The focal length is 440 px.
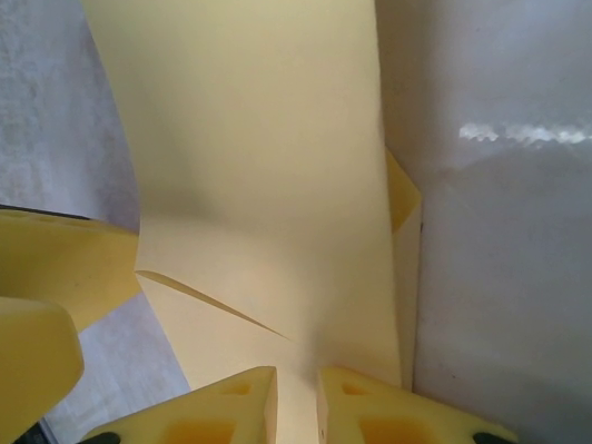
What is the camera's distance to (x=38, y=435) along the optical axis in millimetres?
340

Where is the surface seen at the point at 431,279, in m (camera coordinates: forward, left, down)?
(0.074, -0.023, 0.010)

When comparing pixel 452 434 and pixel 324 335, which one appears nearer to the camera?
pixel 452 434

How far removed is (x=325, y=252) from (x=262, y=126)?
0.101 ft

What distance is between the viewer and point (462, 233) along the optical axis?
68mm

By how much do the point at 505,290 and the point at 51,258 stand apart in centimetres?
12.8

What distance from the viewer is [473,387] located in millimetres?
71

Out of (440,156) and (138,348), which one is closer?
(440,156)

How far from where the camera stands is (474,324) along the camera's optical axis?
6.9cm

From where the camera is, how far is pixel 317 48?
0.267ft

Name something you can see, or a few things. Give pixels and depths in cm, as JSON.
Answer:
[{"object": "thin yellow paper sheet", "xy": [264, 129], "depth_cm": 9.5}]

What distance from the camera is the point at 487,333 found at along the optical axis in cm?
6.8

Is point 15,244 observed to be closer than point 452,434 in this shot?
No

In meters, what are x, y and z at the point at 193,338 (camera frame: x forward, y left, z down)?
(0.137, 0.032, 0.036)

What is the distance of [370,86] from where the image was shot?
7.5 cm

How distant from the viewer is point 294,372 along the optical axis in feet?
0.336

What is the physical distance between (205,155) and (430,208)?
6.4 cm

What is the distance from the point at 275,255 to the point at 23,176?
0.826ft
